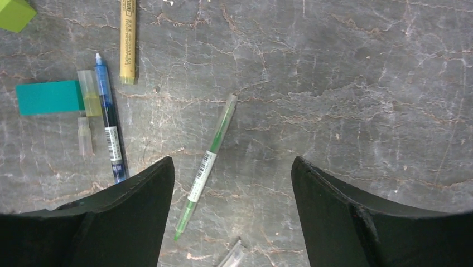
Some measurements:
Which direction, left or right, do you sweep the tan-yellow pen at x=128, y=39 to get it closer to the gripper, as the camera sees it?
A) left B) right
=> B
If the column index for the tan-yellow pen at x=128, y=39 were accidentally copied from the pale green pen at x=209, y=158, would it be too small or too large, with columns numbered left to right?
A) too small B) too large
=> B
If a level laser beam moves upward across the image from its bottom, which of the yellow-tinted cap at x=89, y=93 or the pale green pen at x=209, y=158 does it cross first?
A) the pale green pen B) the yellow-tinted cap
=> A
If the picture were rotated 90 degrees to the left, would the pale green pen at x=209, y=158 sit above or below the blue pen at x=109, y=133?
A) below B) above
=> B
Which direction, left or right, do you sweep the teal block at x=47, y=97 to get it closer to the gripper, as the camera sees it?
A) right B) left
=> A
If y counts upward from the bottom of the image, does min(y of the tan-yellow pen at x=128, y=39, y of the pale green pen at x=209, y=158) equal the y of the tan-yellow pen at x=128, y=39?
A) yes B) no
=> B
